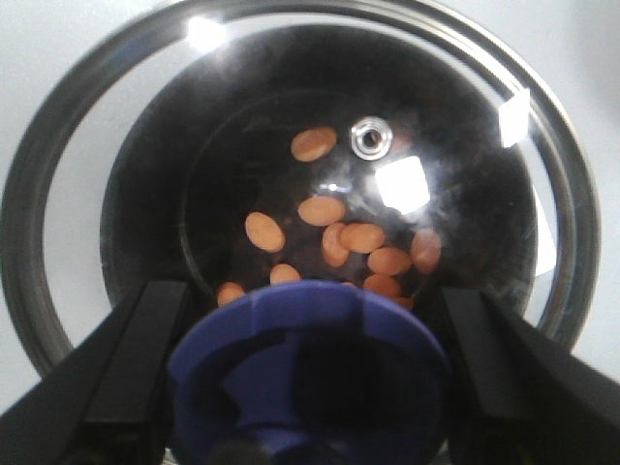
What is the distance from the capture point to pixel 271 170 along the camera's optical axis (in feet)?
0.85

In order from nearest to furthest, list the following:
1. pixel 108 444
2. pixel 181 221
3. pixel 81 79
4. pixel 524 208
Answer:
pixel 108 444 → pixel 81 79 → pixel 524 208 → pixel 181 221

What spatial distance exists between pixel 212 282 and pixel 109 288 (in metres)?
0.08

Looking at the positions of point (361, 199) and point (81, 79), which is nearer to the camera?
point (81, 79)

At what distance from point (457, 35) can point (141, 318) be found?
0.451 ft

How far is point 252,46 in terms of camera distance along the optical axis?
9.14 inches

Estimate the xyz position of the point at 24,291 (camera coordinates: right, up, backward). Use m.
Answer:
(-0.087, -0.024, -0.147)

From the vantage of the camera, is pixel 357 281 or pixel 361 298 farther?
pixel 357 281

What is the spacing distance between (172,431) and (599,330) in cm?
27.7

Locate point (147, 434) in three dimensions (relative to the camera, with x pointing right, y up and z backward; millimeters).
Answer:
(-25, -34, -72)

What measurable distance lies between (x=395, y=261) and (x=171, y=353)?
195 mm

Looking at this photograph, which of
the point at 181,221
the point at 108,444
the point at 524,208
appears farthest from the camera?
the point at 181,221

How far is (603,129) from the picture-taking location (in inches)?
10.68

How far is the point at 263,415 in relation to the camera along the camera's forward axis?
0.10m

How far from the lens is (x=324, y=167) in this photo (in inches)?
10.20

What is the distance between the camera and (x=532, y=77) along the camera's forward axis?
0.16 meters

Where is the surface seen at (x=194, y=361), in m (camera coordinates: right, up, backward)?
(-0.021, -0.028, -0.088)

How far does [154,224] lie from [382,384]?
0.526ft

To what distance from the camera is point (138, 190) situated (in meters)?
0.21

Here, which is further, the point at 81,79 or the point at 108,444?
the point at 81,79

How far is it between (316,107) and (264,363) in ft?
0.60

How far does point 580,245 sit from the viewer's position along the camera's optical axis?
0.16 meters

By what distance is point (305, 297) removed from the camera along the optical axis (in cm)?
8.9
